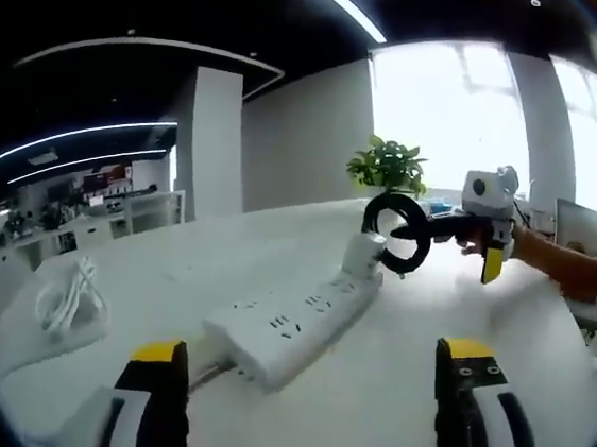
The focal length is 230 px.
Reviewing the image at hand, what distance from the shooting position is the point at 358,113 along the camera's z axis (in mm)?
2227

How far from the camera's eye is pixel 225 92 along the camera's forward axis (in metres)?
2.368

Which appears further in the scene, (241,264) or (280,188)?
(280,188)

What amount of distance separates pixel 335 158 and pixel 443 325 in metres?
2.492

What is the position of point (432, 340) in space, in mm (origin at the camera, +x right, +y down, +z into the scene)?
(123, 105, 158)

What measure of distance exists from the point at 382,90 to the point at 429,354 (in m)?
2.625

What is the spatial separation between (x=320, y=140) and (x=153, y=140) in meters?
3.954

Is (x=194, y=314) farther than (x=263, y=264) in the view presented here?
No

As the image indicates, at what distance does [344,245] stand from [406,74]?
2.407 meters

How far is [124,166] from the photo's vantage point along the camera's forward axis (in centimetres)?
379.1

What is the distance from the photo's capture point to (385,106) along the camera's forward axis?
2.089m

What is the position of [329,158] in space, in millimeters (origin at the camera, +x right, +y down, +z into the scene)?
(361, -763, 2542)

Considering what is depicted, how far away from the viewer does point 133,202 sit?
3.567ft

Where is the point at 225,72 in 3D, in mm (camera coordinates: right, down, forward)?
(-941, -1944, 2292)

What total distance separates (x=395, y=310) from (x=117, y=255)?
611 millimetres

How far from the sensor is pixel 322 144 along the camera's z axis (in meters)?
2.569

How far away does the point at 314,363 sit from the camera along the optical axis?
0.496 ft

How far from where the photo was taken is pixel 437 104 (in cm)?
171.8

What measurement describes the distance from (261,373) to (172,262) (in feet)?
1.106

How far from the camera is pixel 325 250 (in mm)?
441

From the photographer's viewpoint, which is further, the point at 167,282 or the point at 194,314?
the point at 167,282

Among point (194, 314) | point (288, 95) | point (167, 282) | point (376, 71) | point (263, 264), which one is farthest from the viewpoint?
point (288, 95)

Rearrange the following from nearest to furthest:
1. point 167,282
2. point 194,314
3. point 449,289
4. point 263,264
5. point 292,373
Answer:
point 292,373
point 194,314
point 449,289
point 167,282
point 263,264
